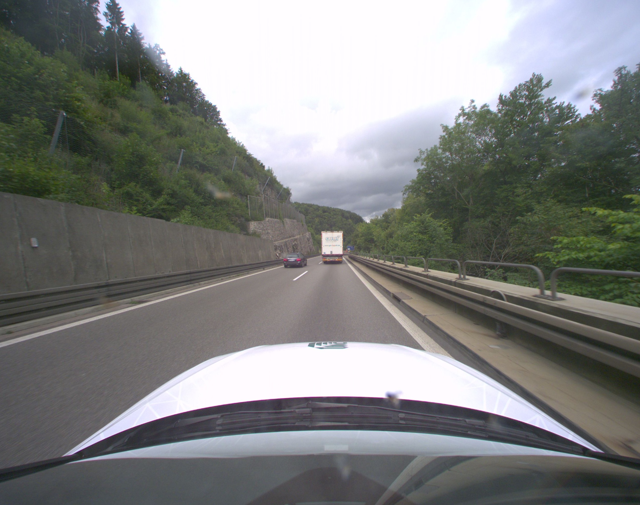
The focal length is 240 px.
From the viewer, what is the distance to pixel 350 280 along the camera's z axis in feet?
39.5

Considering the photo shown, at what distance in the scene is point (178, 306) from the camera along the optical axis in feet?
22.8

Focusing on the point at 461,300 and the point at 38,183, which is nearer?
the point at 461,300

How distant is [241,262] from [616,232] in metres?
18.9

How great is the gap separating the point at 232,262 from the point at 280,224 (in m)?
23.4

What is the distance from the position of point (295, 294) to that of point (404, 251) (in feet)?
59.0

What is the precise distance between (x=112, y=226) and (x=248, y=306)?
5802mm

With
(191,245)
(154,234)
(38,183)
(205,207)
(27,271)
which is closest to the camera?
(27,271)

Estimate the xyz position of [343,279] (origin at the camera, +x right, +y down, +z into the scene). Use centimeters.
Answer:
(104, 151, 1316)

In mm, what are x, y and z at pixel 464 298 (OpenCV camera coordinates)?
(2608, 878, 4452)

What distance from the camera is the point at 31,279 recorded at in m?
5.83

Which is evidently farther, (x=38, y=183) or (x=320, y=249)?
(x=320, y=249)

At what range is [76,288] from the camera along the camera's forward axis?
6.29m

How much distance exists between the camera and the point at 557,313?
2.73 meters

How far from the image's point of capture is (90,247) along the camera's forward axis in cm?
736

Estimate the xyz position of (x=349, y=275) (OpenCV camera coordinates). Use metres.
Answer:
(1.56, 1.50, 15.11)

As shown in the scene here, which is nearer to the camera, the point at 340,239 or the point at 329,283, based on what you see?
the point at 329,283

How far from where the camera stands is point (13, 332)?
15.9ft

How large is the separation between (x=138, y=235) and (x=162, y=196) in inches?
407

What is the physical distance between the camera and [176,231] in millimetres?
11392

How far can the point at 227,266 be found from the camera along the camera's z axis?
589 inches

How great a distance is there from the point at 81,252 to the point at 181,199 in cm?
1293

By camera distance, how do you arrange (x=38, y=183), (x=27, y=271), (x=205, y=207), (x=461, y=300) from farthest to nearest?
(x=205, y=207)
(x=38, y=183)
(x=27, y=271)
(x=461, y=300)
